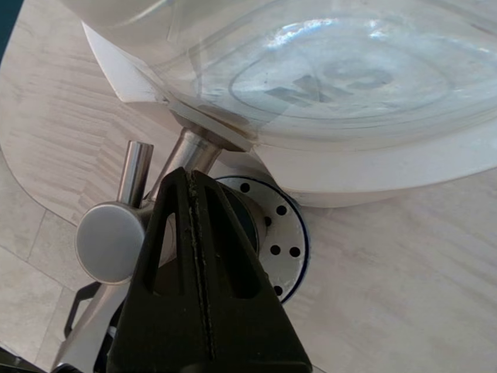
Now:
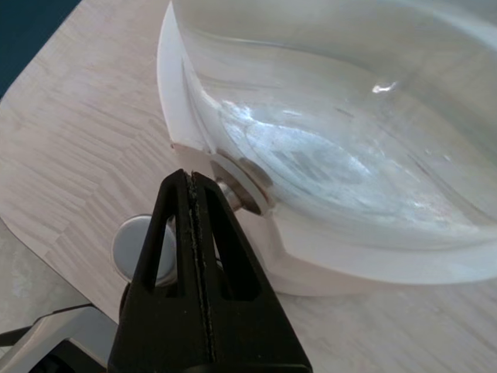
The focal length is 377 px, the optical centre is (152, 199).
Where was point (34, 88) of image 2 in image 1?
[24, 55]
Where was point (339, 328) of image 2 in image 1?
[377, 234]
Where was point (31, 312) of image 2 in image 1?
hidden
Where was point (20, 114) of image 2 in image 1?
[18, 85]
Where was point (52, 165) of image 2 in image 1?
[58, 128]
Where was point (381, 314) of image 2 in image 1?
[425, 211]
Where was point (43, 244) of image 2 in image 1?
[68, 207]
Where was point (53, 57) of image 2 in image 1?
[33, 16]
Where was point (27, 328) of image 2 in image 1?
[102, 279]
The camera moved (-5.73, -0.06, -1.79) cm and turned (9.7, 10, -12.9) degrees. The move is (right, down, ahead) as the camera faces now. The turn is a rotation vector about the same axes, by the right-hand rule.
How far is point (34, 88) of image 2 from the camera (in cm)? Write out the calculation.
Match in image 1: (24, 55)
Lens distortion: small
Without the rotation = (24, 55) rotated by (-9.7, -10, 12.9) degrees = (-15, 85)
Disparity in x = -15 − 34 = -49 px
Pixels from centre = -15 − 152 = -167 px
Depth = (focal length × move right − pixels from centre × move ahead) ÷ disparity = (377 × (-5.73) − (-167) × (-1.79)) ÷ (-49) = (-2160.21 − 298.93) ÷ (-49) = -2459.14 ÷ (-49) = 50.2 cm
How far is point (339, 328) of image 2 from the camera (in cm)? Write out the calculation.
Match in image 1: (377, 234)
Lens distortion: small
Without the rotation = (377, 234) rotated by (-9.7, -10, 12.9) degrees = (283, 335)
Disparity in x = 283 − 339 = -56 px
Pixels from centre = 283 − 152 = 131 px
Depth = (focal length × move right − pixels from centre × move ahead) ÷ disparity = (377 × (-5.73) − 131 × (-1.79)) ÷ (-56) = (-2160.21 − (-234.49)) ÷ (-56) = -1925.72 ÷ (-56) = 34.4 cm
